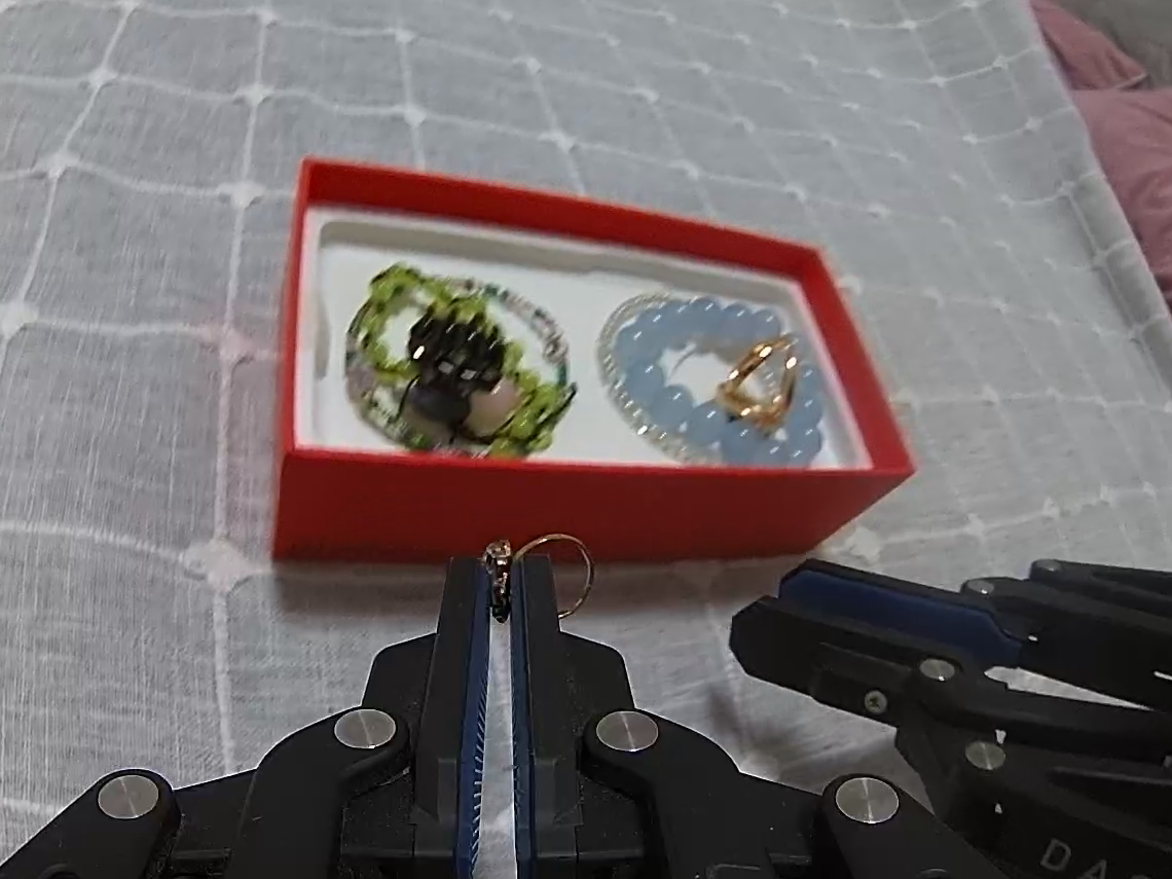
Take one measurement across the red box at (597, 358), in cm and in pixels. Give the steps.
True span ≈ 10.3 cm
Edges: (591, 550), (603, 204)
Apparent span = √((603 − 591)² + (550 − 204)²) = 346 px
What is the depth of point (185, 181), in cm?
25.3
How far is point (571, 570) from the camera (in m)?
0.21
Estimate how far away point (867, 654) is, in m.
0.13
